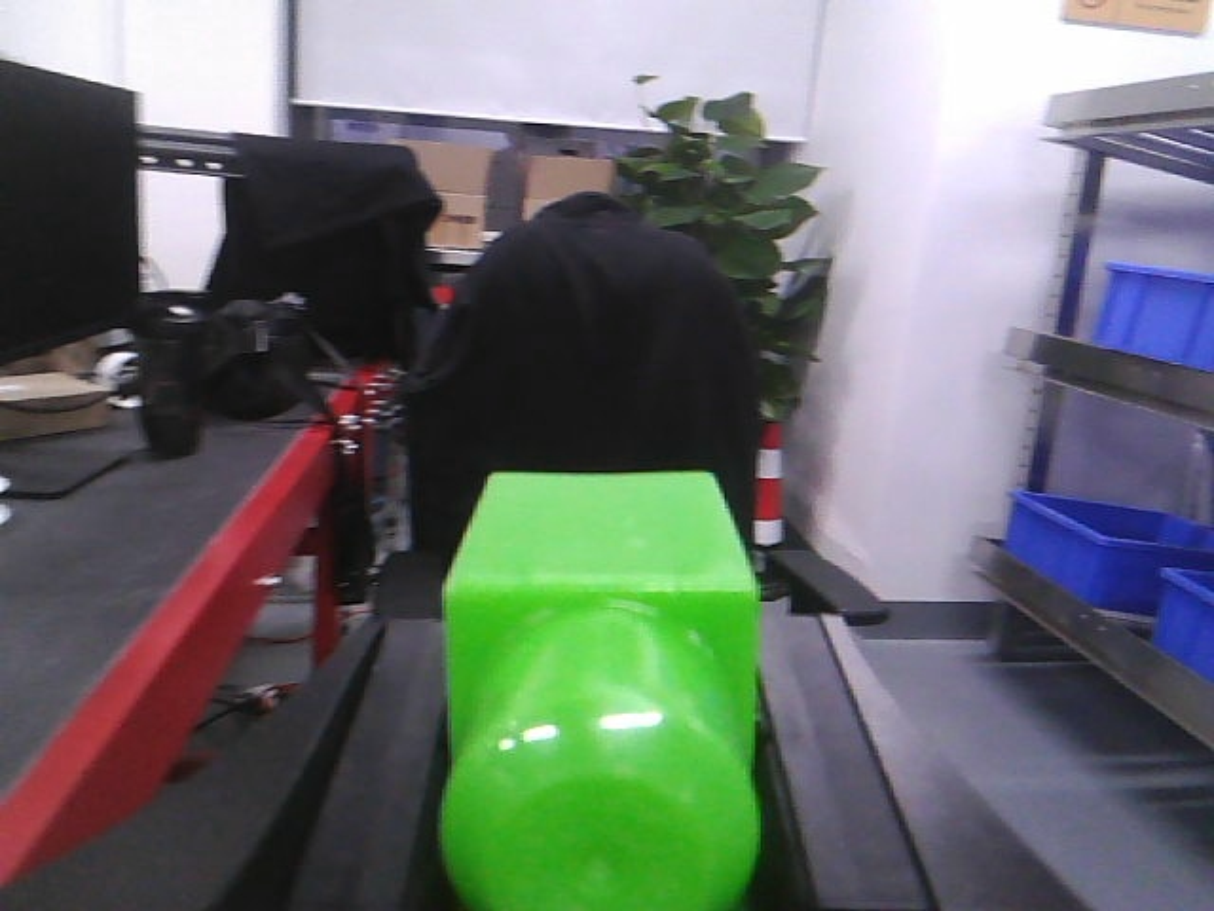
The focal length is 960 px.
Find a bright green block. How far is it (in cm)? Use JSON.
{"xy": [604, 602], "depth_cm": 9.2}
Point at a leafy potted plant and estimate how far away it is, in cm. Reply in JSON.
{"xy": [706, 185], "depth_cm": 260.8}
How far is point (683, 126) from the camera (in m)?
2.63
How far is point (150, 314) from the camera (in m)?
1.23
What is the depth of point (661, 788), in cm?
7.9
